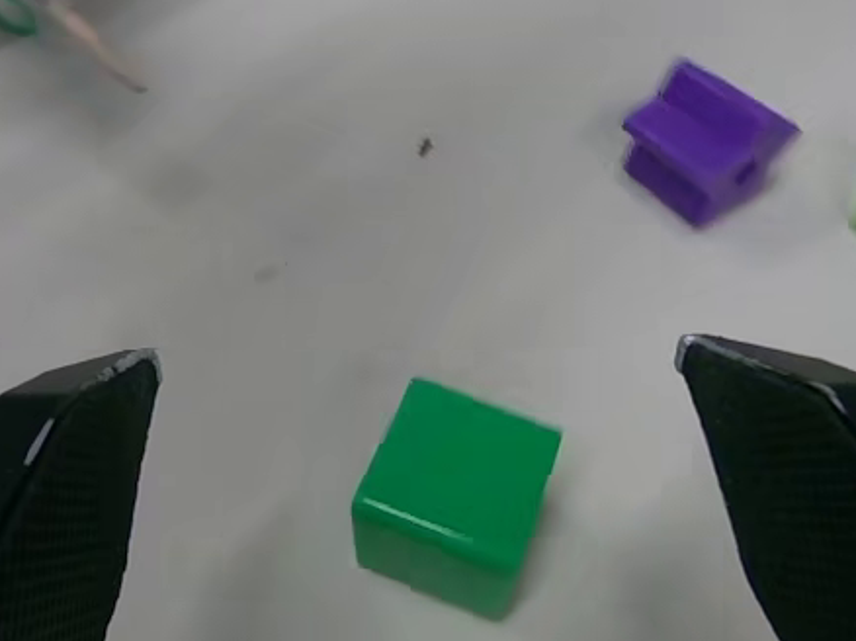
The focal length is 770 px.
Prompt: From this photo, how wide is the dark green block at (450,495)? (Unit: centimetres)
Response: 2.9 centimetres

